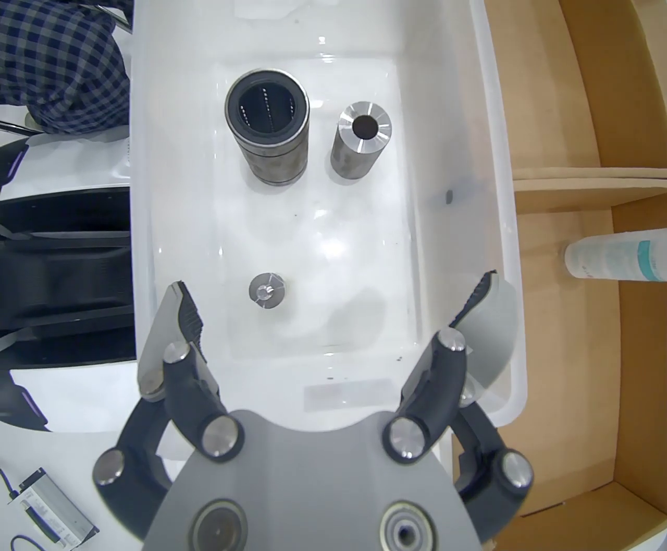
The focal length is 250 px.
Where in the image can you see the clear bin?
(500, 219)

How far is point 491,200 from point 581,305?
209 mm

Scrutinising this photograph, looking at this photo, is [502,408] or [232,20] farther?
[232,20]

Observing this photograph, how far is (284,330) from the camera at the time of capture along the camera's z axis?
8.60 inches

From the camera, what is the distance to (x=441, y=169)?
182 mm

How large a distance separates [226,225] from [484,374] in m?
0.206

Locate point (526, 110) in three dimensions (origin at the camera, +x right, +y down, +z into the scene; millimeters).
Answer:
(203, -154, 229)

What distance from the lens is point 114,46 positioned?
33.5 centimetres

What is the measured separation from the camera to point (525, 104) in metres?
0.229

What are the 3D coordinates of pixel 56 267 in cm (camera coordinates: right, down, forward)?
(-50.5, 0.4, 45.0)

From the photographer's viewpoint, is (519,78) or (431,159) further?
(519,78)

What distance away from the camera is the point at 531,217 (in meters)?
0.228

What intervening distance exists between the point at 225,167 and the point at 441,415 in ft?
0.749

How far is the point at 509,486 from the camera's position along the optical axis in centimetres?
5.9

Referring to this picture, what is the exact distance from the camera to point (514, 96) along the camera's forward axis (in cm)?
22.8

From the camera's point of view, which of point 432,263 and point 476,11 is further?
point 432,263

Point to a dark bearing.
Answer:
[267,132]

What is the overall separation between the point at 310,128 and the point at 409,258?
0.146 meters

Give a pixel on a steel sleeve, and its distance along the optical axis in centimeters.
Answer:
(361, 138), 17.5 centimeters

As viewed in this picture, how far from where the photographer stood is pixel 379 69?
223mm
